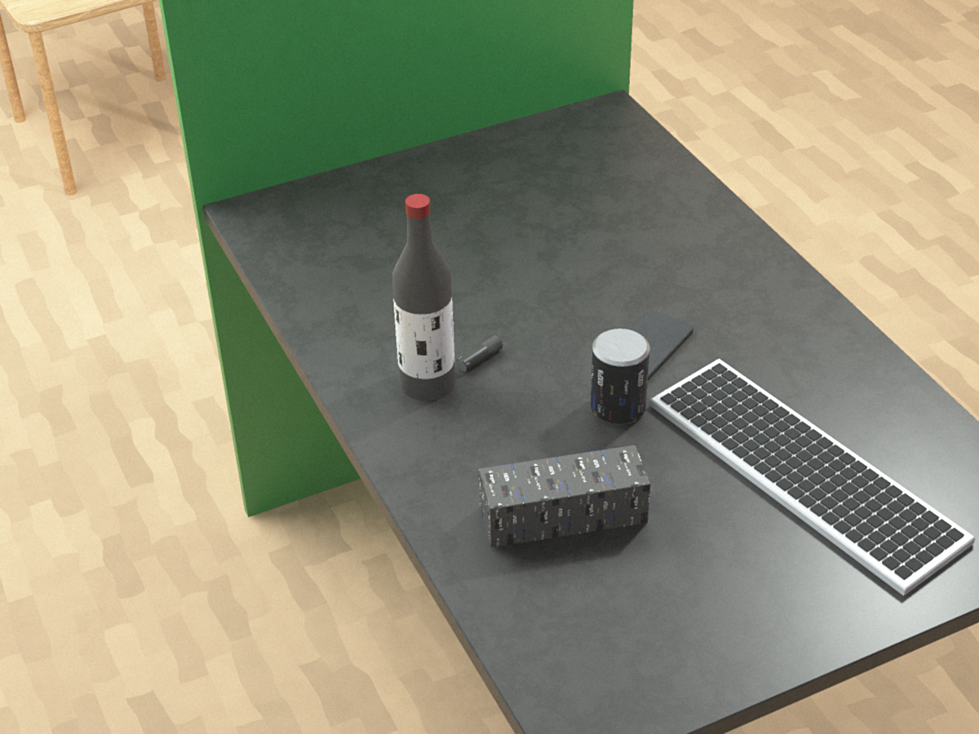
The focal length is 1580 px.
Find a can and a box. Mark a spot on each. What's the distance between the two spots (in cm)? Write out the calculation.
Can: at (619, 376), depth ≈ 202.6 cm
Box: at (564, 496), depth ≈ 189.3 cm
Offset across the image ≈ 16.3 cm
Depth offset = 202.6 - 189.3 = 13.3 cm
Total distance = sqrt(offset across the image^2 + depth offset^2) = sqrt(16.3^2 + 13.3^2) = 21.0 cm
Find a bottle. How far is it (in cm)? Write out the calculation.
Pixel: (423, 310)
Edges: (394, 299), (451, 296)
Apparent size = sqrt((451 - 394)^2 + (299 - 296)^2) = 57 px
True size ≈ 7.4 cm
Distance = focal length * true size / apparent size = 1580 * 7.4 / 57 = 205.1 cm
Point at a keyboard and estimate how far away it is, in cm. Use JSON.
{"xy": [814, 476], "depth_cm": 198.4}
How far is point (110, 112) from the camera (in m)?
4.030
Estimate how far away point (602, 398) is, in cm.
206.2
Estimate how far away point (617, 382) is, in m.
2.033
